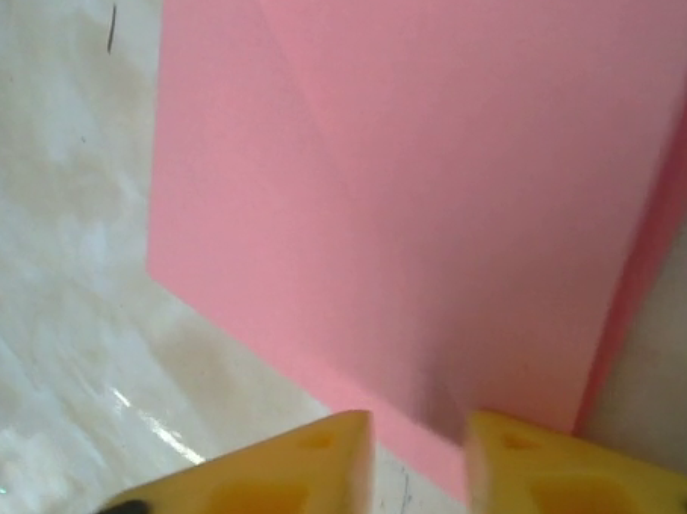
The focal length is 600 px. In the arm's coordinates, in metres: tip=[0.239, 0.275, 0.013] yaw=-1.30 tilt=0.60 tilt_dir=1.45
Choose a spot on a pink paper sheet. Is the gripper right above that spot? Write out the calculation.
Pink paper sheet: pixel (428, 49)
Where the gripper would land: (441, 420)
Gap right in the picture ≈ 0.000 m
Gap up in the picture ≈ 0.059 m
Picture right, in the arm's axes = (cos(yaw), sin(yaw)) = (cos(-1.30), sin(-1.30)) = (0.267, -0.964)
Picture up, in the arm's axes = (-sin(yaw), cos(yaw)) = (0.964, 0.267)
Move = gap right * picture right + gap up * picture up = 0.000 * (0.267, -0.964) + 0.059 * (0.964, 0.267) = (0.057, 0.016) m
New position = tip + move = (0.239, 0.275) + (0.057, 0.016) = (0.296, 0.291) m
Length of the move = sqrt(0.057^2 + 0.016^2) = 0.059 m
Lined up (within 0.02 m)? 0.059 >= 0.02, so no
